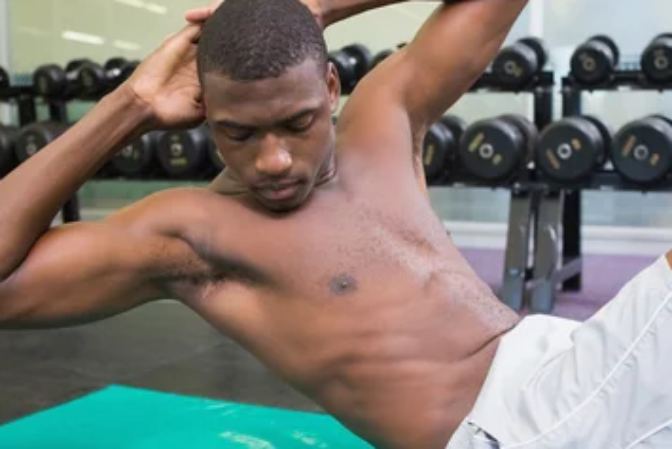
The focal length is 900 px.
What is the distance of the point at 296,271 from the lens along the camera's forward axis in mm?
1362

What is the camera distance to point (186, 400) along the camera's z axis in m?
2.26

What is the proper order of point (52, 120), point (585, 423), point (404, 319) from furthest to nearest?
point (52, 120) → point (404, 319) → point (585, 423)

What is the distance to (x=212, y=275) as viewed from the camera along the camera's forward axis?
4.72ft

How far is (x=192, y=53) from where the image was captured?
145 cm

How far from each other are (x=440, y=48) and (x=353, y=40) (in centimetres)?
475

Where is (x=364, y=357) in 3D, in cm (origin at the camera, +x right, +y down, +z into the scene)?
(4, 20, 135)

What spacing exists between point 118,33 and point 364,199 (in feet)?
19.6

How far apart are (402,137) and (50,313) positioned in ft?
2.10

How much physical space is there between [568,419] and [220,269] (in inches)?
23.1

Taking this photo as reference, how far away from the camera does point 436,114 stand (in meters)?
1.64

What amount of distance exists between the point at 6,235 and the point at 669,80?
355cm

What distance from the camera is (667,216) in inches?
220

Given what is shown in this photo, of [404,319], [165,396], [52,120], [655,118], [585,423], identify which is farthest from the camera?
[52,120]

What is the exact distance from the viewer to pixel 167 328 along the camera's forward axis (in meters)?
3.49

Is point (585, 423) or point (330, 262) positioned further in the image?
point (330, 262)

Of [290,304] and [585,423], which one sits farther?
[290,304]

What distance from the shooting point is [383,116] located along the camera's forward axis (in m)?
1.56

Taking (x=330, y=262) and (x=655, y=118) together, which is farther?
(x=655, y=118)

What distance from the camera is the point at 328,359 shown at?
4.48 ft

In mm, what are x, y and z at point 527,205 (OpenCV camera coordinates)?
(848, -83, 3958)

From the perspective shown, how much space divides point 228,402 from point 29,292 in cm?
93

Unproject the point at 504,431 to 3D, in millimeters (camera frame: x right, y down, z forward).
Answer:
(233, 286, 1224)
